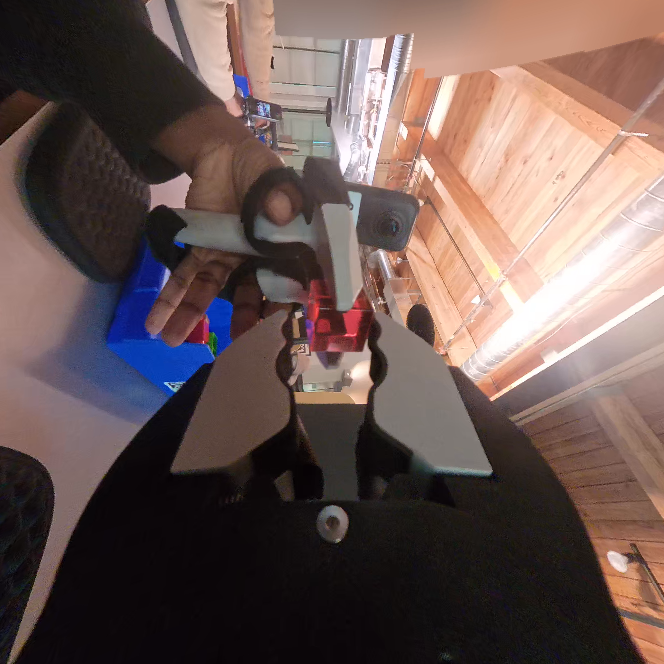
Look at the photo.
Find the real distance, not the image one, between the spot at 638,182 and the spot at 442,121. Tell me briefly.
approx 312.1 cm

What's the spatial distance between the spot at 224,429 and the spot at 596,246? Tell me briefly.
~218.1 cm

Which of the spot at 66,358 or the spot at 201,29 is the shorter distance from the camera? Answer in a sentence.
I'd say the spot at 66,358.

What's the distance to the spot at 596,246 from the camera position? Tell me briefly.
Approximately 156.1 cm.

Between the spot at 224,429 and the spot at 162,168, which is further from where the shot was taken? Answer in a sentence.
That would be the spot at 162,168.

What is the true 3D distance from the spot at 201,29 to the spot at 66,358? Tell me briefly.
Roughly 82.4 cm.

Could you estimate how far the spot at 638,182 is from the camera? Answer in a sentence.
Its depth is about 197.3 cm.

